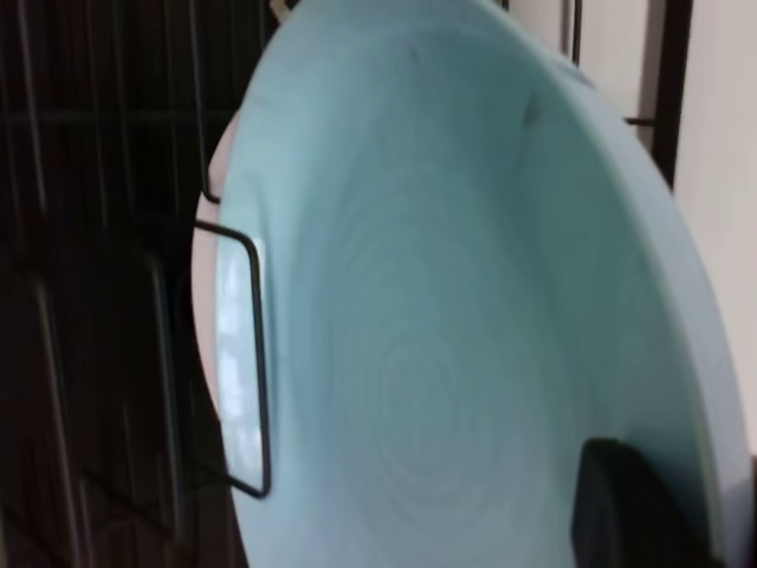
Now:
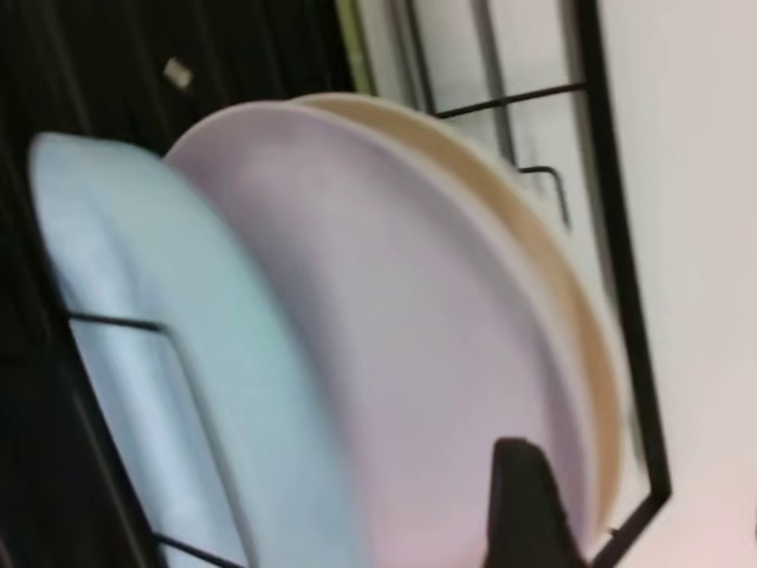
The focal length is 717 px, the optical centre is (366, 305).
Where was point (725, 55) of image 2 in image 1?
out of view
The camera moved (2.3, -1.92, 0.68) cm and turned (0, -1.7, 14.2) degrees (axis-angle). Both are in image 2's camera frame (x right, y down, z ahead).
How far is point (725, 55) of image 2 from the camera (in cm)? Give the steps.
Match in image 1: out of view, so can't triangulate
Depth by eye ≈ 27.3 cm
